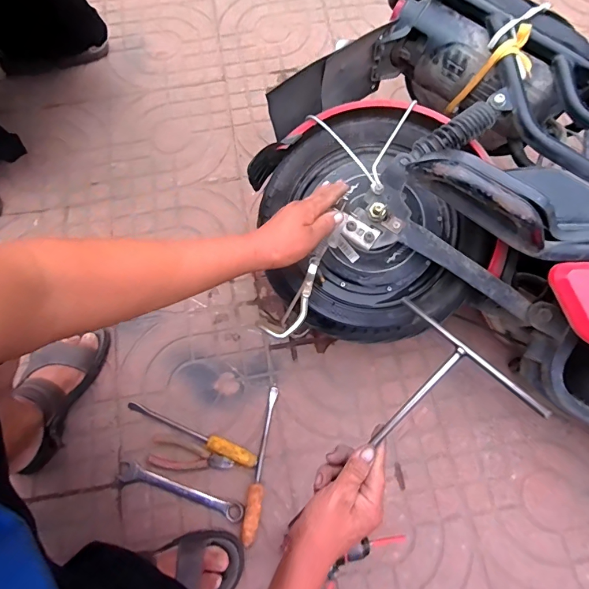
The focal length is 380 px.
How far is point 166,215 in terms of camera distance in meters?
0.842

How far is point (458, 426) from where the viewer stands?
2.359ft

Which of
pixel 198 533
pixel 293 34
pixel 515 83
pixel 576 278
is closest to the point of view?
pixel 576 278

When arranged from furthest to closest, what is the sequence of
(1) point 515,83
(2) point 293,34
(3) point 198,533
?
1. (2) point 293,34
2. (3) point 198,533
3. (1) point 515,83

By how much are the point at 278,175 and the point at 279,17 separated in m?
0.695

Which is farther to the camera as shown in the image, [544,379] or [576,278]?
[544,379]

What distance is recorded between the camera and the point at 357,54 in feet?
2.026

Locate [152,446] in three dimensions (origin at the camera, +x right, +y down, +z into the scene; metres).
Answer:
(-0.260, 0.278, 0.699)

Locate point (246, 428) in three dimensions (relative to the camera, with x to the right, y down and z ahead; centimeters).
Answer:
(-9.0, 25.0, 71.3)

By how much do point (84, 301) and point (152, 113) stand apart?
2.493 ft

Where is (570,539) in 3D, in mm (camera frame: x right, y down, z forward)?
(494, 438, 682)

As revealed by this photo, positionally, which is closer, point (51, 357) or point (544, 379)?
point (544, 379)

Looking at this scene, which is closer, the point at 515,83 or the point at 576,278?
the point at 576,278

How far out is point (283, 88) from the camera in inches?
22.71

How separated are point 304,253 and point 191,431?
0.430 meters

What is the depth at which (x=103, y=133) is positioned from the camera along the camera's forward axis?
0.918 metres

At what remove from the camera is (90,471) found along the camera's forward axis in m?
0.698

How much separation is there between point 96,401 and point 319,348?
44.2cm

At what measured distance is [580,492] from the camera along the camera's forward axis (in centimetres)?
68.4

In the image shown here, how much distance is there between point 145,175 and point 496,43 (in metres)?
0.726

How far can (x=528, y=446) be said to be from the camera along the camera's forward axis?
2.292 feet

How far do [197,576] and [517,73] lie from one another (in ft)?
2.951

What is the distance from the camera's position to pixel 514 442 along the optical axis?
70.3 centimetres
